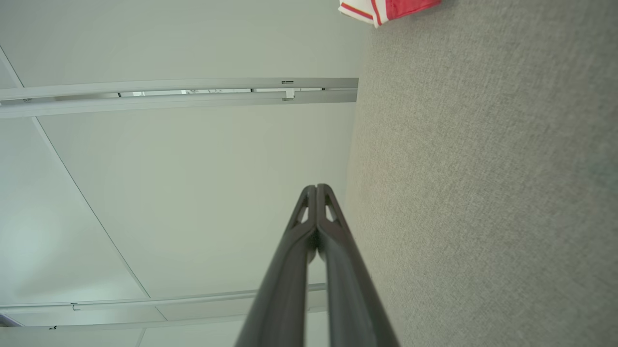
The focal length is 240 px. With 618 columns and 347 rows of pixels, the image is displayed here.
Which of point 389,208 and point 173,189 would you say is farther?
point 173,189

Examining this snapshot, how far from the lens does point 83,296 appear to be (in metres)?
1.072

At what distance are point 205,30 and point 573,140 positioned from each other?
75.7 cm

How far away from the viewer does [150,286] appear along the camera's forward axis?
42.53 inches

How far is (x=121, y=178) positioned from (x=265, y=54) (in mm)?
641

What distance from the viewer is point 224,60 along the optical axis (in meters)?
0.674

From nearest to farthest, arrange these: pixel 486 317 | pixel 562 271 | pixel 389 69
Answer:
pixel 562 271
pixel 486 317
pixel 389 69

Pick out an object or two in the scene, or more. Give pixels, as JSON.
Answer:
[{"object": "garment", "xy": [386, 8]}]

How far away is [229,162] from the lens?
0.823 metres

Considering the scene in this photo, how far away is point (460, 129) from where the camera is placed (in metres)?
0.176

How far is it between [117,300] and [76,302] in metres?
0.205

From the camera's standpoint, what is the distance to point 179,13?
60.6 cm

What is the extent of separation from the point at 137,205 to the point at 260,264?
563 mm

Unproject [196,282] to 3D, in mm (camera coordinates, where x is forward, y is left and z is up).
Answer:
(1103, 516, -512)

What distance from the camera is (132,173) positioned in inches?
31.42

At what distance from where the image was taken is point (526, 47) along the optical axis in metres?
0.125

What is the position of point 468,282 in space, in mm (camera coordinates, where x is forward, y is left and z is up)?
(178, -123, -84)

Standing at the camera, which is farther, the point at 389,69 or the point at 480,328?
the point at 389,69
